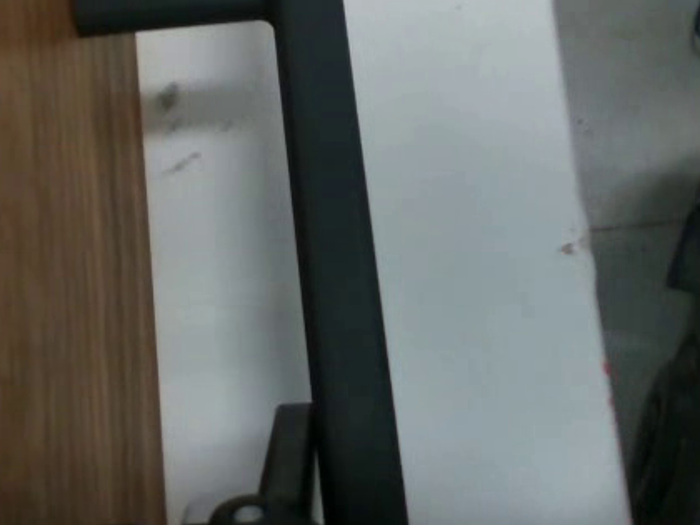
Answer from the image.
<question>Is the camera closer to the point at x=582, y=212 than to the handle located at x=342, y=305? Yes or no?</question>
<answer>no</answer>
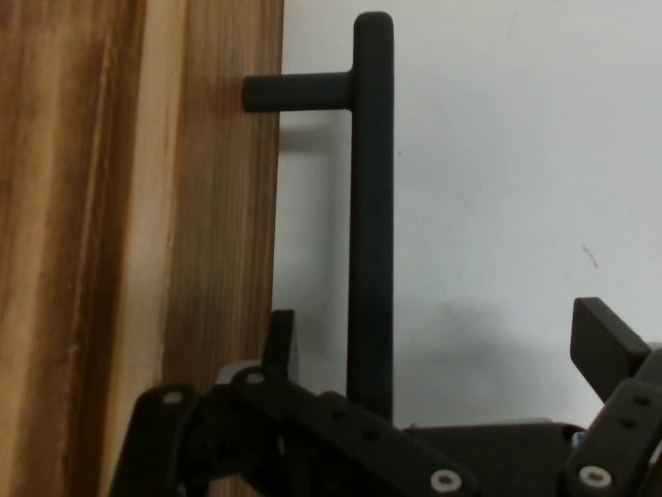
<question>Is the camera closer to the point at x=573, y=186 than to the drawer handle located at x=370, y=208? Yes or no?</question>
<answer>no</answer>
